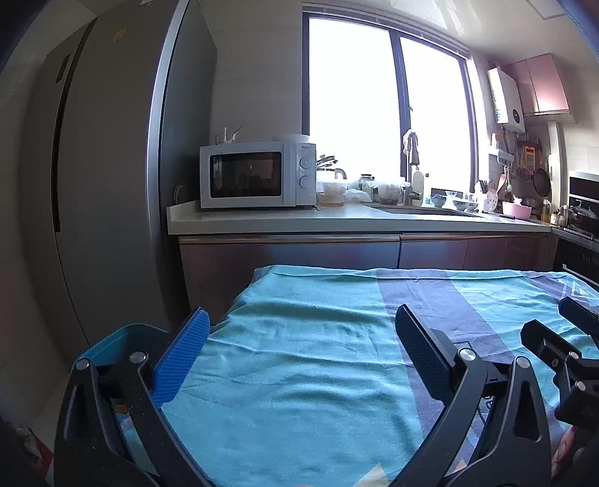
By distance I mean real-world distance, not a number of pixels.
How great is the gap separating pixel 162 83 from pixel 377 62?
138.3cm

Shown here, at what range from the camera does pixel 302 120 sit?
3.929 ft

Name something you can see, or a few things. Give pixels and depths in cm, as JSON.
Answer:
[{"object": "bin", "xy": [124, 343], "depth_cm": 30.3}]

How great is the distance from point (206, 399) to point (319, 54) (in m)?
1.681

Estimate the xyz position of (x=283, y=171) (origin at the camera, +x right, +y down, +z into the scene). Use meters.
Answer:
(-0.065, -0.255, 0.807)

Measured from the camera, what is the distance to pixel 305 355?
9.46 inches

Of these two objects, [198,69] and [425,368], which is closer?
[425,368]

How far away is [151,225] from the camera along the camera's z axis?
0.552m

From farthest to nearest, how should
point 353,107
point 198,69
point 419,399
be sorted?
point 353,107 → point 198,69 → point 419,399

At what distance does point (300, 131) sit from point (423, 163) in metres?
0.893

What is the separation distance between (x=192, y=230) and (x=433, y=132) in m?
1.644

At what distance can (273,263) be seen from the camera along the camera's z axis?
698 mm

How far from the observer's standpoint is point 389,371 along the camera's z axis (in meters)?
0.208

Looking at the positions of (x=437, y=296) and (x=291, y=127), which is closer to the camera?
(x=437, y=296)

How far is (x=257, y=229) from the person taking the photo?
67.2cm

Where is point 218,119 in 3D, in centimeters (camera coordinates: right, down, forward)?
(-45.2, -66.0, 105.8)

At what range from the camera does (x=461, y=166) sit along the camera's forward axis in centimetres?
141.7

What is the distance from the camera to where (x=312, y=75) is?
116.5cm
